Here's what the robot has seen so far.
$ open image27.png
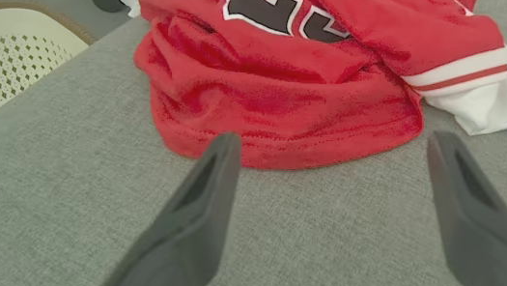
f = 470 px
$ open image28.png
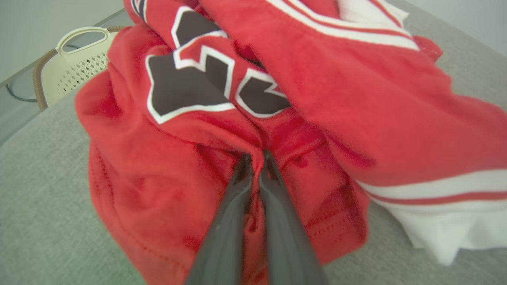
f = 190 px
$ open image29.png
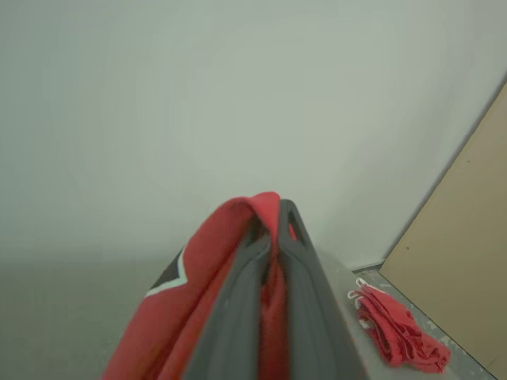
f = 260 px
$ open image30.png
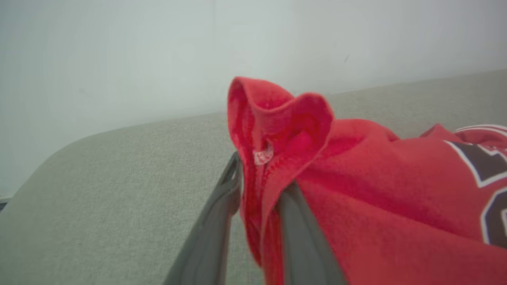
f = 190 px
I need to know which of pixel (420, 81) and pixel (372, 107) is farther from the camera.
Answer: pixel (420, 81)
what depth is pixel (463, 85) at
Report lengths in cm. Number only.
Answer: 29.6
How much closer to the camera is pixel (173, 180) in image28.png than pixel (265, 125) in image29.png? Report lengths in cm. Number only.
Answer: 46.0
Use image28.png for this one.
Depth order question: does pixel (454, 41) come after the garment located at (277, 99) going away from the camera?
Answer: yes
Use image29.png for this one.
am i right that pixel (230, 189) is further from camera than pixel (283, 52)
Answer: yes
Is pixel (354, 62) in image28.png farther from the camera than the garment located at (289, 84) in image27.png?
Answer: no
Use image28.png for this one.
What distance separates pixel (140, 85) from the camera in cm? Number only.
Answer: 9.8
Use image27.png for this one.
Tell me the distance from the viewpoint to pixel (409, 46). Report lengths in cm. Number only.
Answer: 23.2
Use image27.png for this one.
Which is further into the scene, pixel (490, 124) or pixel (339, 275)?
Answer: pixel (490, 124)
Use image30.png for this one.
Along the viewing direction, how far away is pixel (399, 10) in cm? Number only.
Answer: 35.9
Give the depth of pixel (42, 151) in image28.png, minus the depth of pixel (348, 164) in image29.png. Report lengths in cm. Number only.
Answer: -64.8
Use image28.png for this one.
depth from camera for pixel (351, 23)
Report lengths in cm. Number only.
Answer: 9.5
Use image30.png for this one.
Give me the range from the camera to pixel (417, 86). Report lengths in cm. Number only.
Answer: 31.0
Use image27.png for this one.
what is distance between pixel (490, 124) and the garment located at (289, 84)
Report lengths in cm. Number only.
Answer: 11.5
